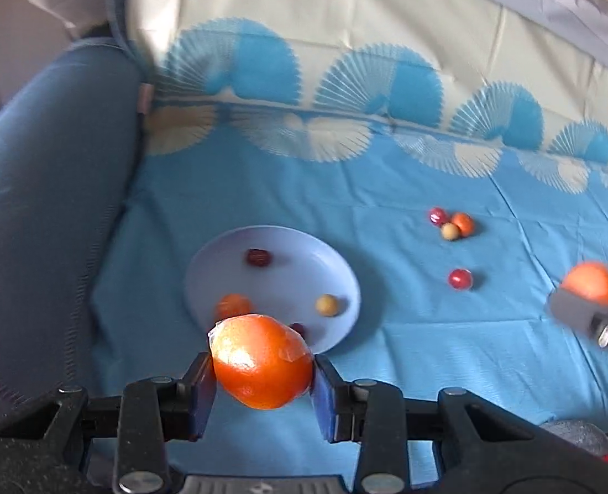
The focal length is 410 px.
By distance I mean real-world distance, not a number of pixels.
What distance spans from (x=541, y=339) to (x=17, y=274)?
2.064ft

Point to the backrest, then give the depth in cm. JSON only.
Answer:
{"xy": [331, 6], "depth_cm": 65.9}

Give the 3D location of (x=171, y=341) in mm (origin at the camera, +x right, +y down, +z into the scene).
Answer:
(-141, 101, 415)

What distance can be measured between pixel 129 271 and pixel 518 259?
586 millimetres

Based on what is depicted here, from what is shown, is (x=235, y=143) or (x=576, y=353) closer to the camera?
(x=576, y=353)

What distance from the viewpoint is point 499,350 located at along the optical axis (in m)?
0.480

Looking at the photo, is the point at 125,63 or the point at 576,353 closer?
the point at 576,353

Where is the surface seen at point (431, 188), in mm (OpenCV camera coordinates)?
(229, -106, 708)

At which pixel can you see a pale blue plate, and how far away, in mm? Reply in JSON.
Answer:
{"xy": [304, 248], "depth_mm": 535}

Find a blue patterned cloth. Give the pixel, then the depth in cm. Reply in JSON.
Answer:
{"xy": [442, 347], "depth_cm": 47.3}

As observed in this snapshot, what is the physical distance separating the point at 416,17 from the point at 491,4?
0.585 ft

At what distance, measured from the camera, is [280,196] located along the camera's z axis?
0.629 m

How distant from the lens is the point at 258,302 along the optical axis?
18.70 inches

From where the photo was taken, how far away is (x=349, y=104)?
772mm

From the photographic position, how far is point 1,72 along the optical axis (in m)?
0.779

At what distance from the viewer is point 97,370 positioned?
35.9 cm

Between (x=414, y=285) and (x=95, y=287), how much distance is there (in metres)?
0.404

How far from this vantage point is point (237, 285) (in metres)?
0.486

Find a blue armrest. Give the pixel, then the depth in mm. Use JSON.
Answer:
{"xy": [44, 226], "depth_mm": 344}

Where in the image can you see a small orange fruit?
(232, 307)

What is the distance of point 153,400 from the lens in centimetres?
8.5

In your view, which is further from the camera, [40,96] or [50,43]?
[50,43]
